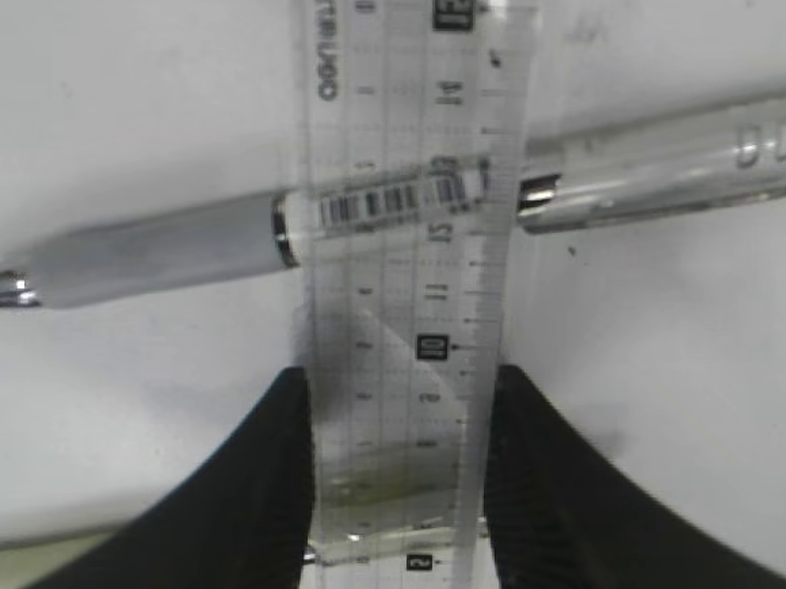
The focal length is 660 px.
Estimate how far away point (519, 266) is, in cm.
11.1
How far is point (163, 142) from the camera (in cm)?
10.1
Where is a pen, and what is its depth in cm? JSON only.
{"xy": [750, 150], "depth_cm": 9.2}
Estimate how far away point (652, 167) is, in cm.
9.4
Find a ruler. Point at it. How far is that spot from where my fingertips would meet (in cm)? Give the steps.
Where the fingertips would meet: pixel (395, 385), depth ≈ 12.1 cm
Ruler: pixel (414, 48), depth ≈ 9.2 cm
Forward = object depth − fingertip depth = 9.2 − 12.1 = -2.9 cm
Right of the fingertips ≈ 0.3 cm
Down from the fingertips ≈ -5.3 cm
Total distance = √(forward² + right² + down²) = √((-2.9)² + 0.3² + (-5.3)²) = 6.0 cm
